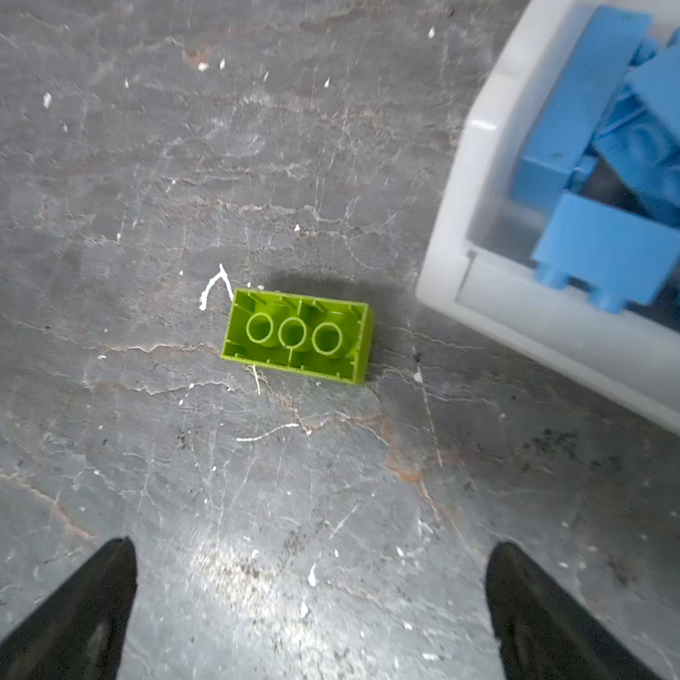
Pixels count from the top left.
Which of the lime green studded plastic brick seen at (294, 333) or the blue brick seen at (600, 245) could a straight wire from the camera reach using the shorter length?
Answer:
the blue brick
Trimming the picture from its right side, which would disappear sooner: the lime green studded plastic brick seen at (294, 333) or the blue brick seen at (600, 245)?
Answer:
the blue brick
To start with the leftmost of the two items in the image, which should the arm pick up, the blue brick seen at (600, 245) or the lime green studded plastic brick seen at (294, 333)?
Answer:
the lime green studded plastic brick
